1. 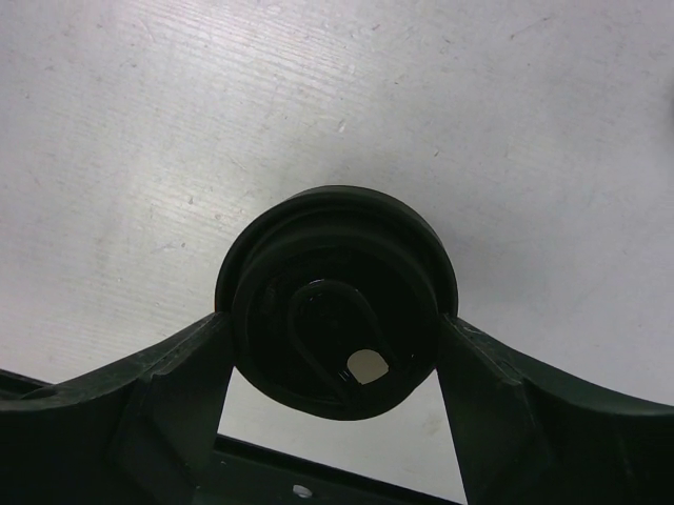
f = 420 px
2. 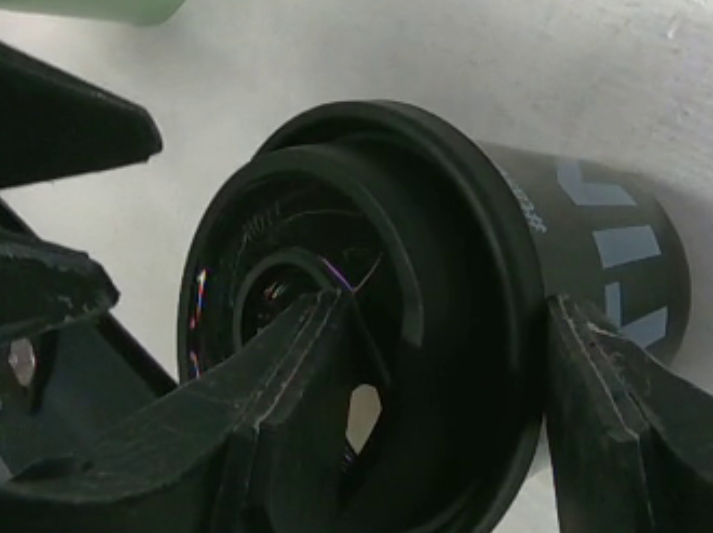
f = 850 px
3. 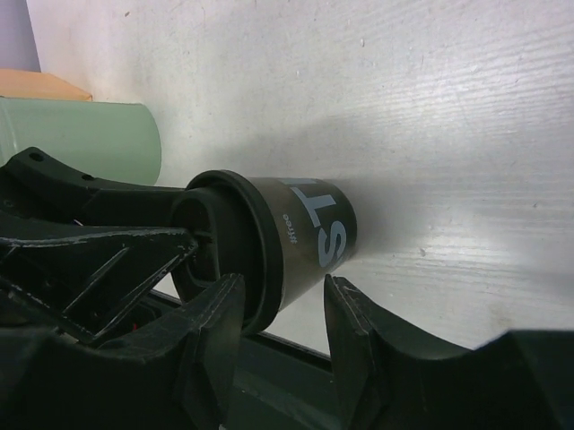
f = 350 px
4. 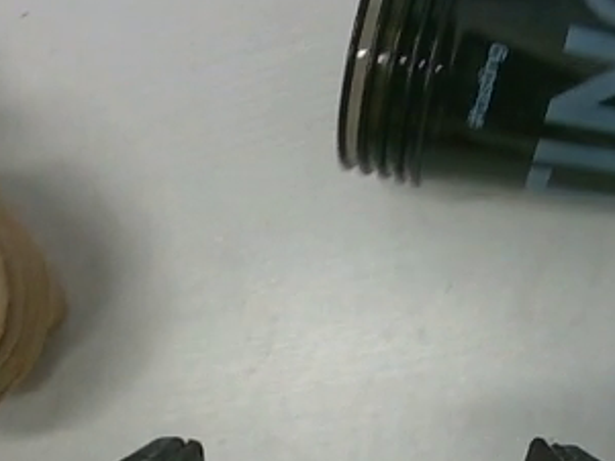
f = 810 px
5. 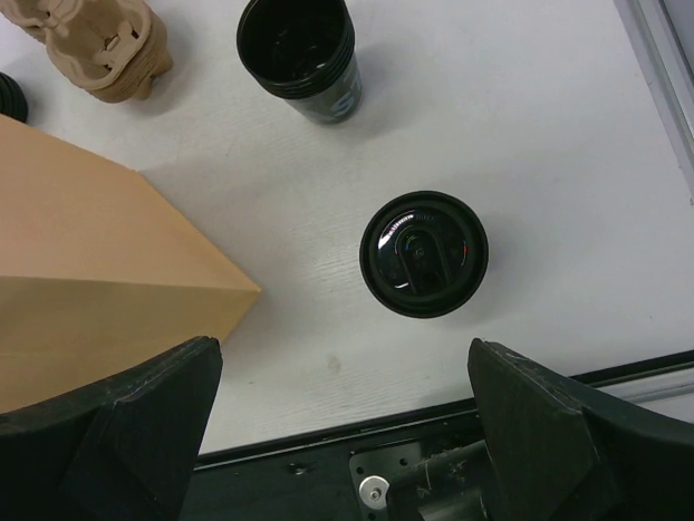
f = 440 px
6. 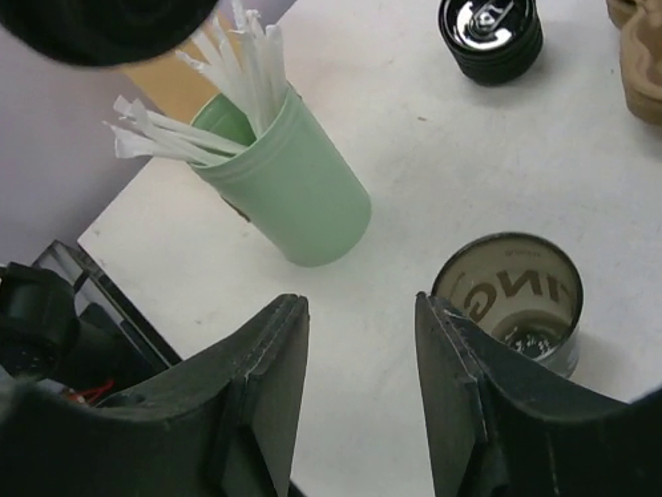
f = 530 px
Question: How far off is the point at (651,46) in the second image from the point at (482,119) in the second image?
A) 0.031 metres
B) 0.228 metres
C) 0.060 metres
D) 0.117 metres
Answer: C)

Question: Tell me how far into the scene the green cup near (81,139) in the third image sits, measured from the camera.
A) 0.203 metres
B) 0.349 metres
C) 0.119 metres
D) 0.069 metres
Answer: B)

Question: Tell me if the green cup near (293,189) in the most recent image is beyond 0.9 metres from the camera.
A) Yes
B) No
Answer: B)

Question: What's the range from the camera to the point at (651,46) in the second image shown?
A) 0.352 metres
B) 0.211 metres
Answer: B)

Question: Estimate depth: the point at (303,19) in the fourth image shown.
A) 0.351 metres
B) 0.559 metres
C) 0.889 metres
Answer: A)

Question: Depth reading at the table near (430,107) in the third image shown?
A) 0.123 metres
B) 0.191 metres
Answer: B)

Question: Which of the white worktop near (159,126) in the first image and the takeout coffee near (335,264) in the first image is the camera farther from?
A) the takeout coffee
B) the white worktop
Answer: B)

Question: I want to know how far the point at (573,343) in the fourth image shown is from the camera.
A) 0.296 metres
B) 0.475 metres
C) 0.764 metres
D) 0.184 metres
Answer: A)

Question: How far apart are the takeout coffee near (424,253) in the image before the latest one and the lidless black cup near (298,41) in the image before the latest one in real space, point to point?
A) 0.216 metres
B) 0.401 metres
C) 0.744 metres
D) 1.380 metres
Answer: A)

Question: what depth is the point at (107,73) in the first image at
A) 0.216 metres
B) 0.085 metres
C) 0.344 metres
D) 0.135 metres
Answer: A)

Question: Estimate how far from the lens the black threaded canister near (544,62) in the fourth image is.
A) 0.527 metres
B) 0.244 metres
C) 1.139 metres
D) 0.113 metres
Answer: B)

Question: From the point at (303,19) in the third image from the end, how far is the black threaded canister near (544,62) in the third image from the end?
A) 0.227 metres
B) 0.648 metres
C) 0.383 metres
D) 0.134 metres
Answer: D)

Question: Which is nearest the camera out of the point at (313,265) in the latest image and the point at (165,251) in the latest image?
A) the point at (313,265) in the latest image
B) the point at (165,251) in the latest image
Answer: A)

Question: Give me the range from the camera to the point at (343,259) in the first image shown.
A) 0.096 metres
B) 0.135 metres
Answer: B)

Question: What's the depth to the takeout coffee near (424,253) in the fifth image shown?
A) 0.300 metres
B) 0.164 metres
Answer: A)

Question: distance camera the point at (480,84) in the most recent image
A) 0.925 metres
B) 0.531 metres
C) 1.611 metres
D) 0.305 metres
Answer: B)

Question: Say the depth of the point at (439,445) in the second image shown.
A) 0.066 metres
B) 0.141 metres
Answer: B)

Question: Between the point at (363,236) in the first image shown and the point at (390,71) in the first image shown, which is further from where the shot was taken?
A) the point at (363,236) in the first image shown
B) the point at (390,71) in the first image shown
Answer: B)

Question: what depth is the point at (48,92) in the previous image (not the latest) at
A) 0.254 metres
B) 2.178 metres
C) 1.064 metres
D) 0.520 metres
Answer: D)

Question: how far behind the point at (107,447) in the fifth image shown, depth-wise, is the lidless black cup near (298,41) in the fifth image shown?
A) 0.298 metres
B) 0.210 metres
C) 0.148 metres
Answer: A)

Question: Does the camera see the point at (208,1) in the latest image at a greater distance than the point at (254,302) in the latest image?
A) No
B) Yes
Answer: A)

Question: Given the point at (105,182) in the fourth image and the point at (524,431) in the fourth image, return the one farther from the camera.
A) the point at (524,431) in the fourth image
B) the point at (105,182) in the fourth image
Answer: B)

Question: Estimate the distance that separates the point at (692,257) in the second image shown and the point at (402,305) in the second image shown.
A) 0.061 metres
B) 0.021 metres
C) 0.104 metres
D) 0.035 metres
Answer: C)

